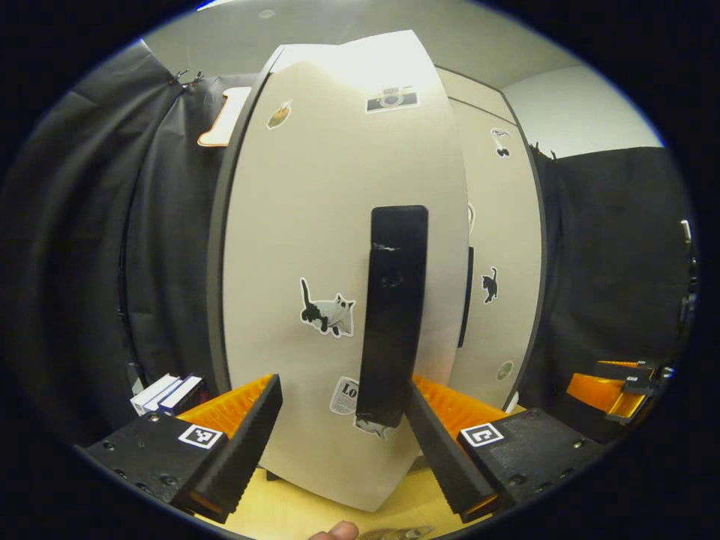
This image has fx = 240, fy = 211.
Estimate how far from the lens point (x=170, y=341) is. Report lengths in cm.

approximately 49.9 centimeters

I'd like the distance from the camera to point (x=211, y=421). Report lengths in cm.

approximately 7.2 centimeters

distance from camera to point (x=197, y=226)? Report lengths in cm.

approximately 52.5 centimeters

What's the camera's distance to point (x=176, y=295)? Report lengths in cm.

approximately 51.1 centimeters

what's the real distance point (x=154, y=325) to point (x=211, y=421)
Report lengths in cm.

approximately 64.1 centimeters

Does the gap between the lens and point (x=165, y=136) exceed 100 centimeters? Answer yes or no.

no

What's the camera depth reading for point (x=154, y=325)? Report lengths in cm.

approximately 46.6 centimeters

